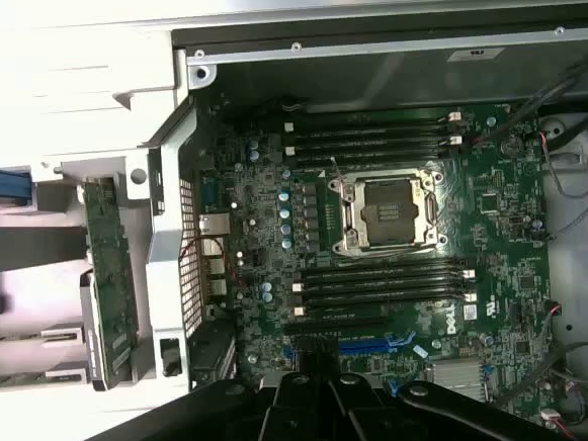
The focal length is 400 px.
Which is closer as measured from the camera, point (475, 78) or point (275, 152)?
point (475, 78)

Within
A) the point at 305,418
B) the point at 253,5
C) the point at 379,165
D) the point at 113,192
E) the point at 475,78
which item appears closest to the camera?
the point at 305,418

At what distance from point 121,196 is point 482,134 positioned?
0.319 meters

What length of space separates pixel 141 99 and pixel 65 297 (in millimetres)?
241

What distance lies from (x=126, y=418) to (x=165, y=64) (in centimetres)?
32.5

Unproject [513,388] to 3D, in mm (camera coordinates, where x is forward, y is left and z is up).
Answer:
(355, -197, -151)

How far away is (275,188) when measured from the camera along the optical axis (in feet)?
1.162

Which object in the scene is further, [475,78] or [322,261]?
[322,261]

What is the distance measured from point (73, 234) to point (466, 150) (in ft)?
1.154

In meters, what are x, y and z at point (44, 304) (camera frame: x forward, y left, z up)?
(0.358, 0.229, -0.077)

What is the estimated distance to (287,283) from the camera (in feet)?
1.161

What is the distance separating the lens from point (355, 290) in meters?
0.354

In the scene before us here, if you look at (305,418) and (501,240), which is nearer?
(305,418)

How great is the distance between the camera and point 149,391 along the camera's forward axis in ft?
1.202

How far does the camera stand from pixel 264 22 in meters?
0.201

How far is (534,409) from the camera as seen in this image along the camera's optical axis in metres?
0.359

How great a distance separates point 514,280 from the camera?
1.172 ft

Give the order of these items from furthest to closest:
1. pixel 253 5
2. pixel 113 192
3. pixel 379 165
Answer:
pixel 379 165 > pixel 113 192 > pixel 253 5

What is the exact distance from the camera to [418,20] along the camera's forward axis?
21.5cm

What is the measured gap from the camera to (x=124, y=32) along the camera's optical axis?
0.665ft

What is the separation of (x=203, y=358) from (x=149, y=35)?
0.642 ft

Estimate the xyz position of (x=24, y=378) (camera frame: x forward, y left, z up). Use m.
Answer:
(0.356, 0.246, -0.145)

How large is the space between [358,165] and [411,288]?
0.119 metres
